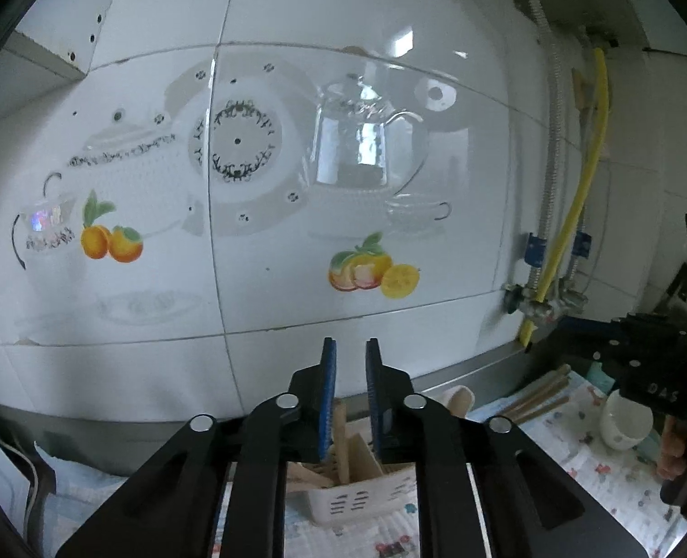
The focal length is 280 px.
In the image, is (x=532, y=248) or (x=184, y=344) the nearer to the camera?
(x=184, y=344)

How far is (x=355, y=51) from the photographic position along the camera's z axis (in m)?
0.184

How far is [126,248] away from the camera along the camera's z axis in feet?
0.580

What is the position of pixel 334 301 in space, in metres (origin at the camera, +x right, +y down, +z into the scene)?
(-0.009, 0.021, 0.263)

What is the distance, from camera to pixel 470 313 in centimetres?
34.3

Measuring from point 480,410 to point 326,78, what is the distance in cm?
50.7

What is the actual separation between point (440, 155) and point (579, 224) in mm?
311

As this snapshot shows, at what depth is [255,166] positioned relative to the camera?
197 millimetres

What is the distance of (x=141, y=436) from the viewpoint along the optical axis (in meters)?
0.214

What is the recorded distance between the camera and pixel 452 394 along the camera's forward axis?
283 millimetres

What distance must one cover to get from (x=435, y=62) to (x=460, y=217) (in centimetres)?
17.2

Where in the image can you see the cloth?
(589, 455)

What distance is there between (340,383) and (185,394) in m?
0.172

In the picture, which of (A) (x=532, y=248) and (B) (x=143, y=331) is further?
(A) (x=532, y=248)

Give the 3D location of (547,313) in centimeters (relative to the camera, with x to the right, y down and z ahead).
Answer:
(27.4, 4.8, 30.3)

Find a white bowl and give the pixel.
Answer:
(623, 420)

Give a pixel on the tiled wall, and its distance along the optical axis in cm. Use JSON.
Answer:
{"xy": [348, 163], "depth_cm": 22.1}

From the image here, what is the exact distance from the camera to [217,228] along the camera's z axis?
202 mm

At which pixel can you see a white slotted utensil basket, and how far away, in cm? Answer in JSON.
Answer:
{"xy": [361, 498], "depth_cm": 20.5}

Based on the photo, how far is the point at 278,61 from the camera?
169mm

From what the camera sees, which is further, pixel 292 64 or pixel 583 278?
pixel 583 278
